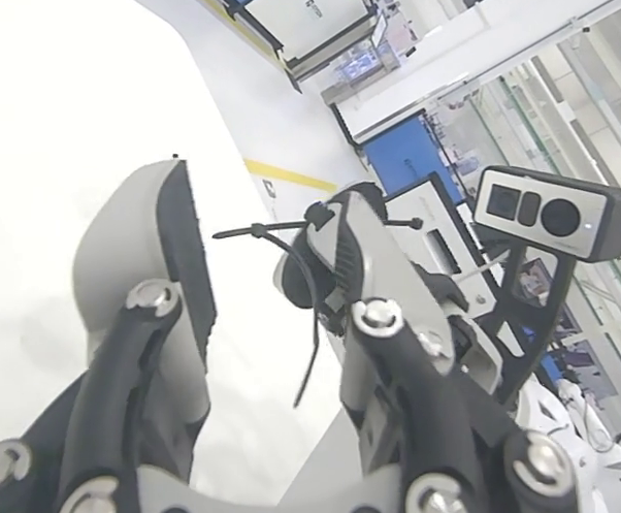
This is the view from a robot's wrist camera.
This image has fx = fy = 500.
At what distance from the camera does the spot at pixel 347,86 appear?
4.393 metres, roughly.

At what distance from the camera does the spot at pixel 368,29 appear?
3.950 metres, roughly.

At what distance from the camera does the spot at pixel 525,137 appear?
5.049 metres, roughly.

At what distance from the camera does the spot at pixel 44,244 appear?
0.285 metres, roughly.

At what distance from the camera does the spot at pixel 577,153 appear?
4.938 metres, roughly.

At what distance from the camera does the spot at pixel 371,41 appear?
4.200 metres, roughly.

